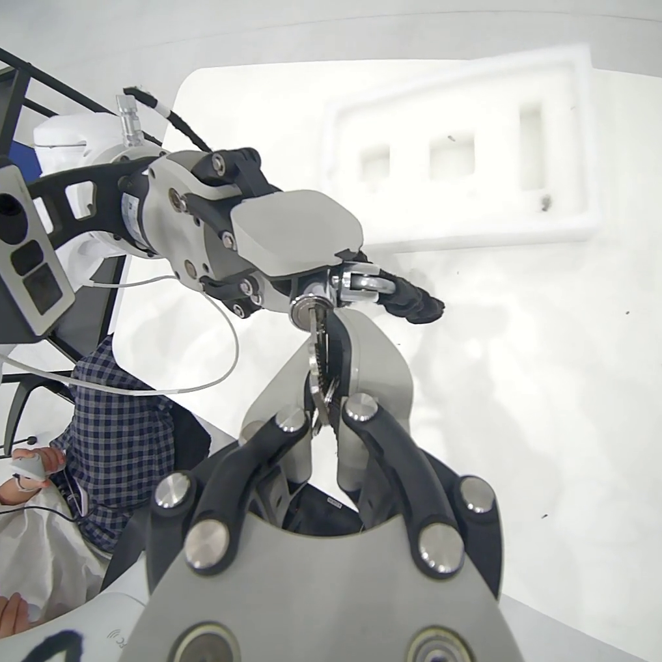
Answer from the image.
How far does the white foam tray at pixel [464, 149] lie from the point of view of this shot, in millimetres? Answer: 351 mm
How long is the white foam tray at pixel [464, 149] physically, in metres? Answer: 0.309 m
